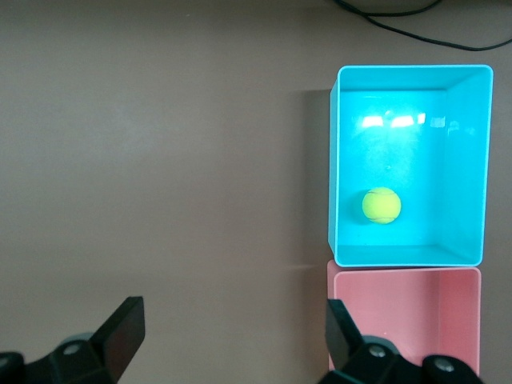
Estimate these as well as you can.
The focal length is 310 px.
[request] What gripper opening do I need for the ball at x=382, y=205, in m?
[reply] Around 0.065m.
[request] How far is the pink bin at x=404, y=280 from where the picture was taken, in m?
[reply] Around 0.602m.
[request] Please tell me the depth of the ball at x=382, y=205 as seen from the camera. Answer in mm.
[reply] Around 534mm.
